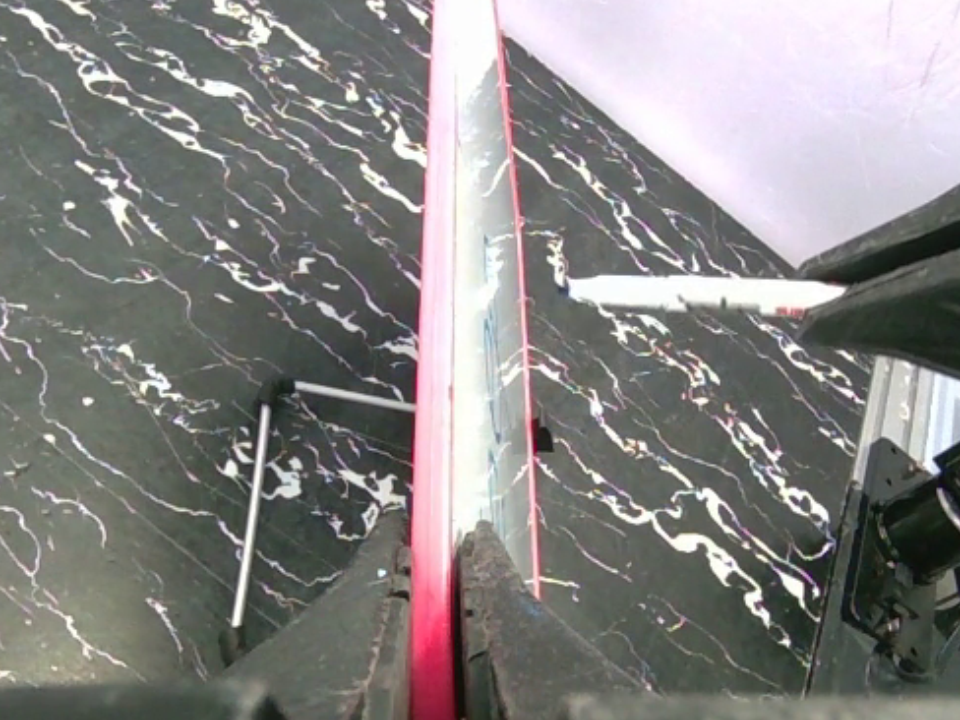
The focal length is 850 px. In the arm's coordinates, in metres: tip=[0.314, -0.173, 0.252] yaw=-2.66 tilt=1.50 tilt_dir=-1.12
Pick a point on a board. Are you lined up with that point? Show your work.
Board: at (475, 449)
Spot straight below the gripper: (437, 534)
Gap right in the image: about -0.001 m
Gap up in the image: about 0.007 m
Image right, in the arm's axes = (cos(yaw), sin(yaw)) = (cos(-2.66), sin(-2.66)) = (-0.886, -0.463)
Image up, in the arm's axes = (-sin(yaw), cos(yaw)) = (0.463, -0.886)
Move = gap right * image right + gap up * image up = -0.001 * (-0.886, -0.463) + 0.007 * (0.463, -0.886) = (0.004, -0.006) m
Target = tip + move = (0.314, -0.173) + (0.004, -0.006) = (0.318, -0.179) m
Length of the move = sqrt(0.004^2 + (-0.006)^2) = 0.007 m
Lined up (within 0.02 m)? 0.007 < 0.02, so yes
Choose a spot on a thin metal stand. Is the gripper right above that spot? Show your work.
Thin metal stand: at (284, 386)
Spot straight below the gripper: (437, 534)
Gap right in the image: about 0.022 m, ignoring height (the point only appears left of the landing spot because of the viewpoint)
Gap up in the image: about 0.210 m
Image right, in the arm's axes = (cos(yaw), sin(yaw)) = (cos(-2.66), sin(-2.66)) = (-0.886, -0.463)
Image up, in the arm's axes = (-sin(yaw), cos(yaw)) = (0.463, -0.886)
Move = gap right * image right + gap up * image up = 0.022 * (-0.886, -0.463) + 0.210 * (0.463, -0.886) = (0.078, -0.196) m
Target = tip + move = (0.314, -0.173) + (0.078, -0.196) = (0.392, -0.369) m
Length of the move = sqrt(0.078^2 + (-0.196)^2) = 0.211 m
Lined up (within 0.02 m)? 0.211 >= 0.02, so no
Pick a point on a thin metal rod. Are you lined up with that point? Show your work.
Thin metal rod: at (260, 453)
Spot straight below the gripper: (437, 534)
Gap right in the image: about 0.015 m, ignoring height (the point only appears left of the landing spot because of the viewpoint)
Gap up in the image: about 0.164 m
Image right, in the arm's axes = (cos(yaw), sin(yaw)) = (cos(-2.66), sin(-2.66)) = (-0.886, -0.463)
Image up, in the arm's axes = (-sin(yaw), cos(yaw)) = (0.463, -0.886)
Move = gap right * image right + gap up * image up = 0.015 * (-0.886, -0.463) + 0.164 * (0.463, -0.886) = (0.063, -0.152) m
Target = tip + move = (0.314, -0.173) + (0.063, -0.152) = (0.377, -0.325) m
Length of the move = sqrt(0.063^2 + (-0.152)^2) = 0.165 m
Lined up (within 0.02 m)? 0.165 >= 0.02, so no
